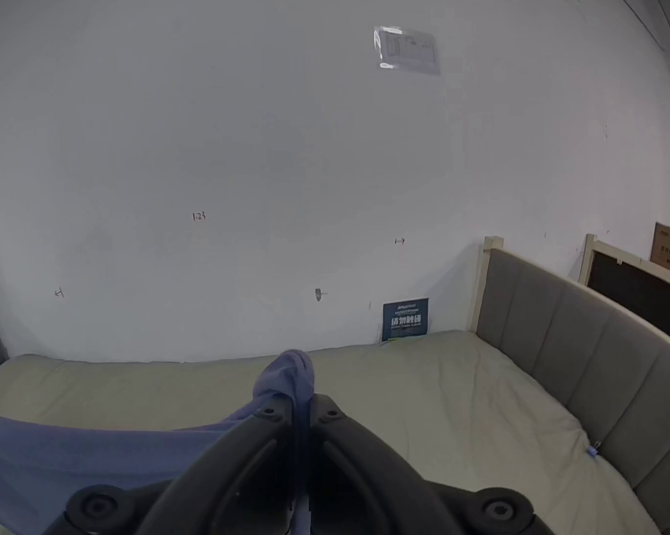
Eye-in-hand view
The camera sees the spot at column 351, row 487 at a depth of 5.9 centimetres.
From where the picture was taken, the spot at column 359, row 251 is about 85.8 centimetres away.
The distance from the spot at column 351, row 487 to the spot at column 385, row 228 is 82.7 centimetres.
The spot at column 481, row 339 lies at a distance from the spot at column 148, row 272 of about 112.5 centimetres.
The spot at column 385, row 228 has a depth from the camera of 85.2 centimetres.
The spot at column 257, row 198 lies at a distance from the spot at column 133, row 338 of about 65.8 centimetres.
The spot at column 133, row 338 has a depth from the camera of 78.0 centimetres.
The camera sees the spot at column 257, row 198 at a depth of 74.9 centimetres.
